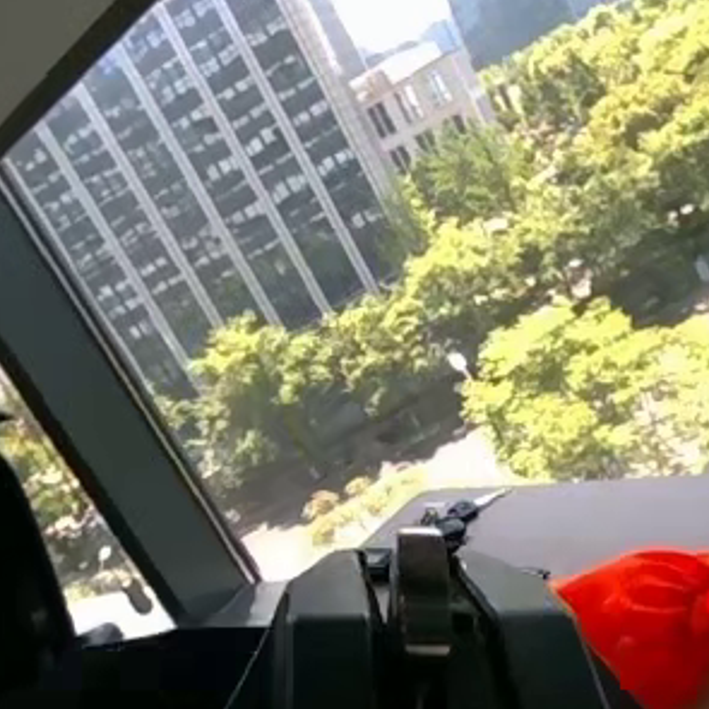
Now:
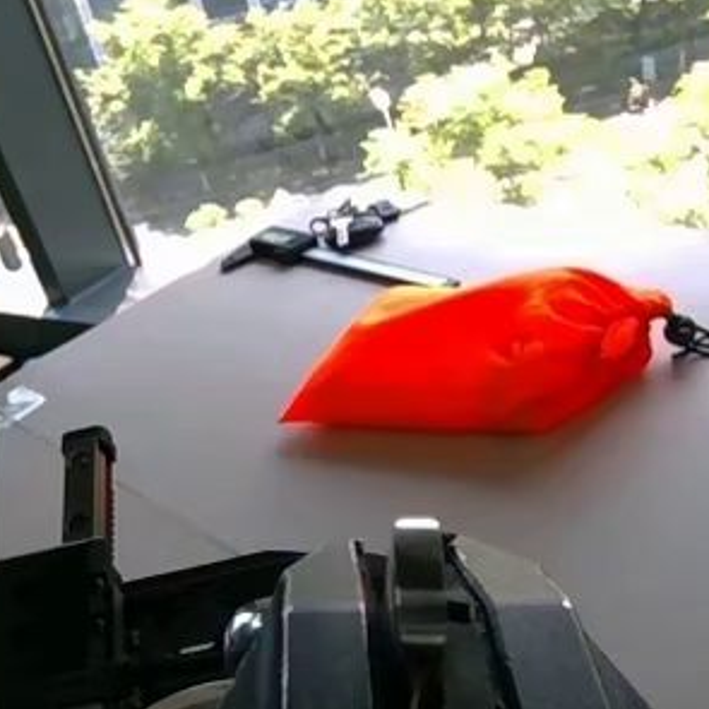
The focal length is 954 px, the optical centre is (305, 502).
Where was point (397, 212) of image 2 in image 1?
[476, 510]
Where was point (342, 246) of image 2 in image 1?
hidden
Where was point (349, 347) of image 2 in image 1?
hidden
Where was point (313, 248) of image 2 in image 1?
hidden
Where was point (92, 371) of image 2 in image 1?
out of view
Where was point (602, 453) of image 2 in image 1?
out of view
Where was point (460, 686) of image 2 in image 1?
on the gripper
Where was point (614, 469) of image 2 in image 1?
out of view
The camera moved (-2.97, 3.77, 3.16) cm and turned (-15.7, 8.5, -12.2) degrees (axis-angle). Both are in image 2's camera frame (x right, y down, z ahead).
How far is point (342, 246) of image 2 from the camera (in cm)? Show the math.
In image 1: hidden, so can't triangulate
Depth ≈ 77.1 cm
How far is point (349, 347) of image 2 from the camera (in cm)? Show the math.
In image 1: hidden, so can't triangulate
Depth ≈ 54.8 cm
